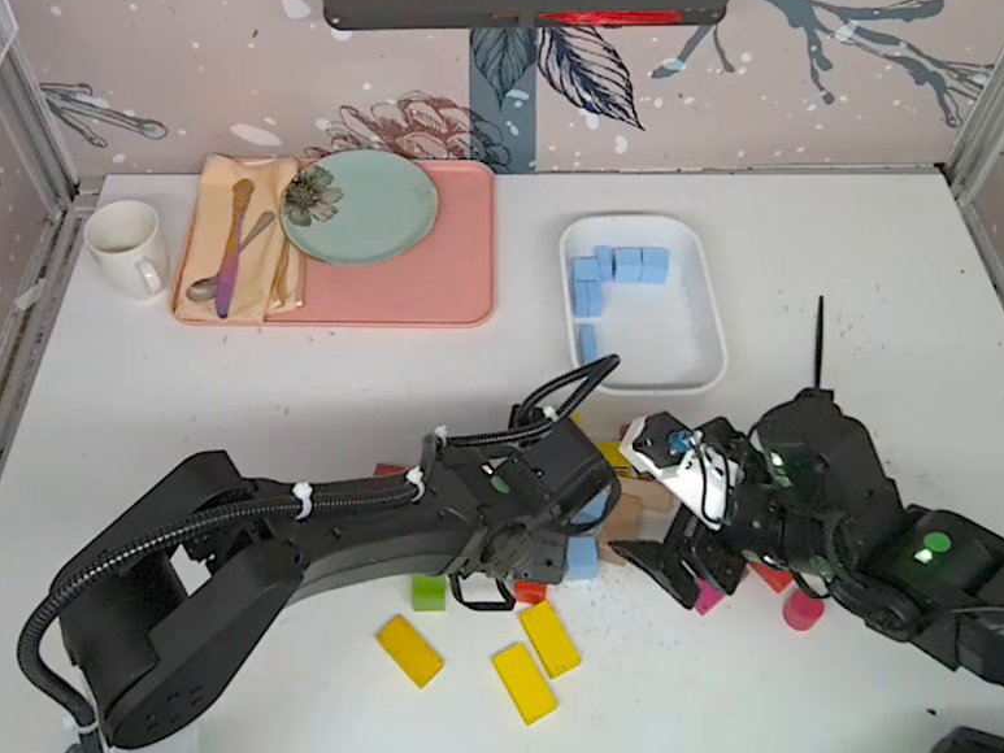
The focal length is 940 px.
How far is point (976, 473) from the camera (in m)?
0.962
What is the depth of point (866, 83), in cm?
117.1
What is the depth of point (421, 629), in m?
0.859
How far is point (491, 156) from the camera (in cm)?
124.2
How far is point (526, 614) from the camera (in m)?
0.870
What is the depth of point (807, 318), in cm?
108.6
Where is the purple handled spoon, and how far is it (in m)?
(225, 287), 1.106 m
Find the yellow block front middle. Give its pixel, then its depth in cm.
(530, 692), 82.6 cm
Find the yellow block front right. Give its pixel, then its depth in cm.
(560, 653), 84.3 cm
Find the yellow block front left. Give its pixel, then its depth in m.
(422, 666), 0.837 m
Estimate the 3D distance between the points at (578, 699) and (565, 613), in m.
0.075
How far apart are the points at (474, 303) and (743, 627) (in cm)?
43.9
